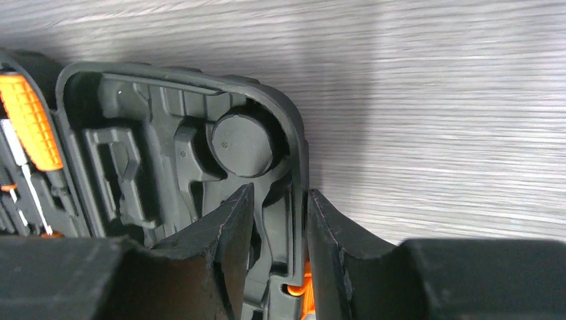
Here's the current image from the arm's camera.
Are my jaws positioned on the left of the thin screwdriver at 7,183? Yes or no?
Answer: No.
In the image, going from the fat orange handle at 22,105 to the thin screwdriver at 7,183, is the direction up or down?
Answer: Down.
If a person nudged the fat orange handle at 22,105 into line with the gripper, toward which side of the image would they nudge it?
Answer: Right.
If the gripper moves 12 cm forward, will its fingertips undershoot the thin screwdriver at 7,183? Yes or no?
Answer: No.
